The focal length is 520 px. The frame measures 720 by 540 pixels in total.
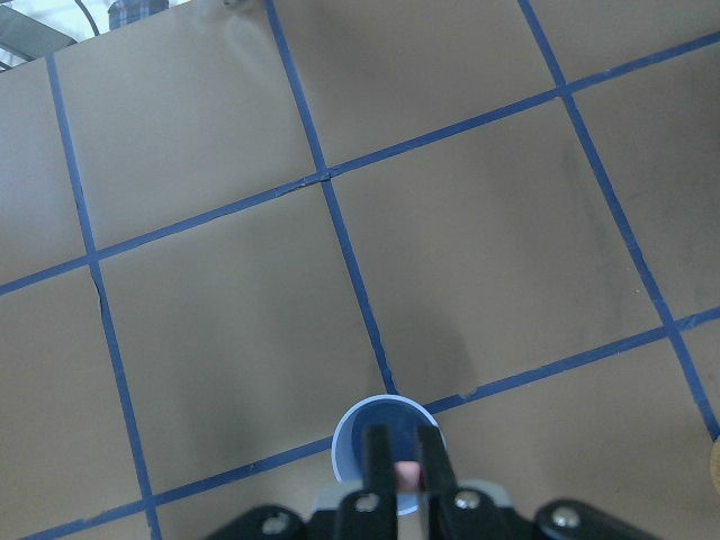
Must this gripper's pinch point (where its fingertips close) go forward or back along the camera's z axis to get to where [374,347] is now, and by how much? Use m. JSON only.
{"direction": "forward", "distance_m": 0.313}

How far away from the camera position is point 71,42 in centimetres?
60.0

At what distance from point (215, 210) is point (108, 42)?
23.3cm

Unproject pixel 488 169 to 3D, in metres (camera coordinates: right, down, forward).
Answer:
(0.119, -0.095, 0.491)

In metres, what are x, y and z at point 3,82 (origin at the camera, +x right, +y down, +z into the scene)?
(-0.392, -0.205, 0.567)

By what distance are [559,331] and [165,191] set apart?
1.303ft

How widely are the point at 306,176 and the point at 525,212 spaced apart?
210mm

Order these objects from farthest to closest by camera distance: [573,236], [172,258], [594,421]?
[172,258]
[573,236]
[594,421]

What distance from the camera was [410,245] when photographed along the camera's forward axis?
486mm

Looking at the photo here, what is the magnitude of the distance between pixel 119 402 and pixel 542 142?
18.32 inches

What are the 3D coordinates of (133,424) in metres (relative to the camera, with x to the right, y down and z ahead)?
(-0.212, 0.143, 0.485)

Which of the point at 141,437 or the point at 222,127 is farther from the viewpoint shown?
the point at 222,127

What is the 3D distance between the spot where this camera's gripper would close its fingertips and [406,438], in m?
0.289

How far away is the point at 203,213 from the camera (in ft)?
1.689

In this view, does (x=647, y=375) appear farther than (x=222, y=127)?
No

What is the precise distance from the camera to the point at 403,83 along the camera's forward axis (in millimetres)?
516

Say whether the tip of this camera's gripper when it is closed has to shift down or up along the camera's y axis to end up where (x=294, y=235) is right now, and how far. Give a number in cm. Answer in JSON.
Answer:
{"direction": "up", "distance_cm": 9.1}

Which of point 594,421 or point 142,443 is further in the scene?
point 142,443

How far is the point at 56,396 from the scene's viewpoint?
19.58 inches

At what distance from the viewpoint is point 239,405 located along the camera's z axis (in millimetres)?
477

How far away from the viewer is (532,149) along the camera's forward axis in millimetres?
490

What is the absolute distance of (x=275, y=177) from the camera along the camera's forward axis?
0.513 metres

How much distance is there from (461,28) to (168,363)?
433 millimetres

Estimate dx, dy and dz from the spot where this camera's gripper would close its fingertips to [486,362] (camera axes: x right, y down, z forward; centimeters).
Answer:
(9.7, 2.4, 30.0)

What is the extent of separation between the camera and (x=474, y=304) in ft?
1.544

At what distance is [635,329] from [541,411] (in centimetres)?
10.8

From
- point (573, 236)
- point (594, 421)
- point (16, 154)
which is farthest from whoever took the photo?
point (16, 154)
